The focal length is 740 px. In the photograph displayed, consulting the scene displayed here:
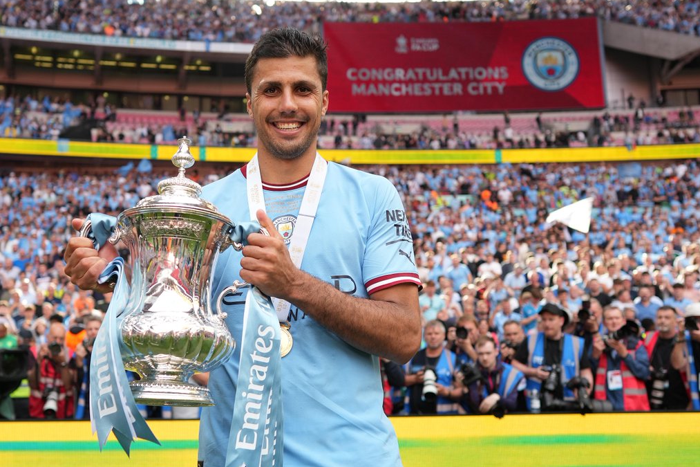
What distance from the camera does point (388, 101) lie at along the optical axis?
30667 mm

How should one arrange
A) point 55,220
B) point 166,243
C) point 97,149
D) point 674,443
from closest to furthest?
point 166,243
point 674,443
point 55,220
point 97,149

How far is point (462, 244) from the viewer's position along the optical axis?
1542 centimetres

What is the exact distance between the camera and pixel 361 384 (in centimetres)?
163

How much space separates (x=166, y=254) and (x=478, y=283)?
9.85 meters

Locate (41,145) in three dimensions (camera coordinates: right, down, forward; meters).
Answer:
(-11.14, -3.17, 26.42)

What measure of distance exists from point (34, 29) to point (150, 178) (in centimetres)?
850

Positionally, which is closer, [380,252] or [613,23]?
[380,252]

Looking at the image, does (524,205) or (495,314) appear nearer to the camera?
(495,314)

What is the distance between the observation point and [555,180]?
24186 millimetres

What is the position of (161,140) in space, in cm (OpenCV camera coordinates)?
(-719, -356, 2795)

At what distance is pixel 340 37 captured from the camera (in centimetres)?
3049

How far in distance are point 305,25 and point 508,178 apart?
12.9m

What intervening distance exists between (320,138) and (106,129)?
8242mm

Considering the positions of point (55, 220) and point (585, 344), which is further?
point (55, 220)

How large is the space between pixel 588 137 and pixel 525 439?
2752cm

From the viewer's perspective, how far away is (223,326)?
1.56 m

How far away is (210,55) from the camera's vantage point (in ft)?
104

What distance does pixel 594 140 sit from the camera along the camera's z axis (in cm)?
2866

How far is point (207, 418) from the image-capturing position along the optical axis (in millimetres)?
1661

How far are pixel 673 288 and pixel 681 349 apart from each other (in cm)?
376

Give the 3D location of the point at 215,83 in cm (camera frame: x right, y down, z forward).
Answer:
(-613, -686, 3359)

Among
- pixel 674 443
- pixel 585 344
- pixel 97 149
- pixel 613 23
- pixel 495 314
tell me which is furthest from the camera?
pixel 613 23
